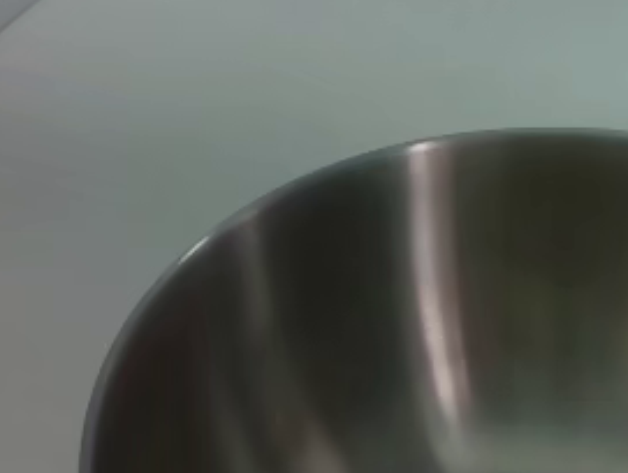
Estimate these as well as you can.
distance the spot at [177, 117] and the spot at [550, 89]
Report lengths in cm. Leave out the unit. 15.2
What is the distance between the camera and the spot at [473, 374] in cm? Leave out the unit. 40.6
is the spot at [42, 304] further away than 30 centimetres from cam Yes.
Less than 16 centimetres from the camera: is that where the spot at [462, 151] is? No.
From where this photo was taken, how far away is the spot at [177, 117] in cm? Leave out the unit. 56.6
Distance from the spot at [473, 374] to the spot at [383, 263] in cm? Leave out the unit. 4.5
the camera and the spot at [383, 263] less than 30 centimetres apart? No.
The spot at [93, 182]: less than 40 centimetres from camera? No.
